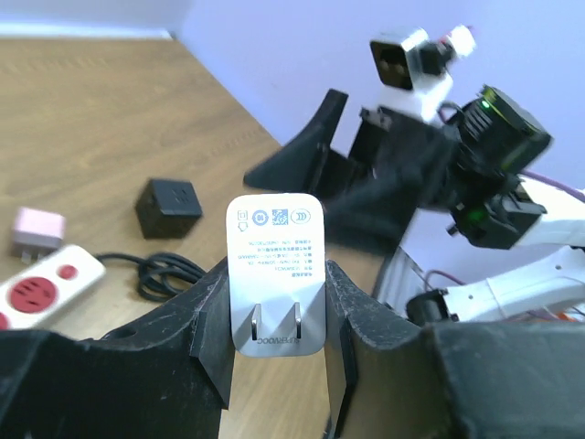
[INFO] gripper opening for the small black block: 8.3 cm
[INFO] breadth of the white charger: 3.2 cm
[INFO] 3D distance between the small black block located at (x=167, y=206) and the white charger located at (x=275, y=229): 34.9 cm
